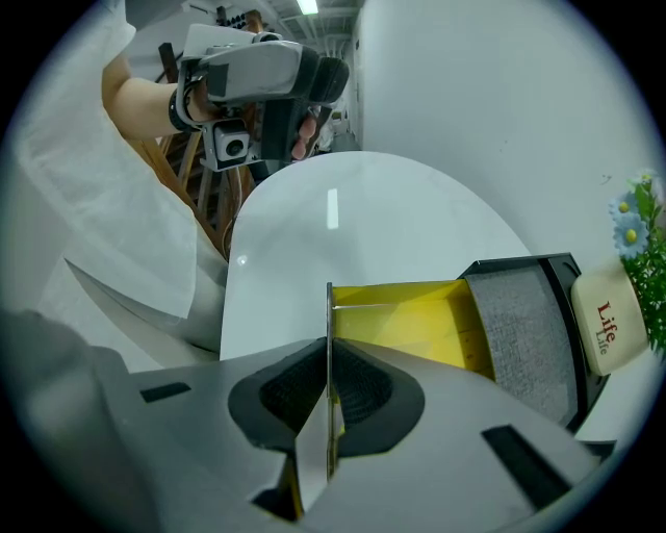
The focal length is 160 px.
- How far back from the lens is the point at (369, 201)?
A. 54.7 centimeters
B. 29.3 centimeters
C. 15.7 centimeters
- B
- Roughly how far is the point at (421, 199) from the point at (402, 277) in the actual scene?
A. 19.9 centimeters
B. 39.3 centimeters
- A
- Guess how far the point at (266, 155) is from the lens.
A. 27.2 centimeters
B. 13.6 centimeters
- B
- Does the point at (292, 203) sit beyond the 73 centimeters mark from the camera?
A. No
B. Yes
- A
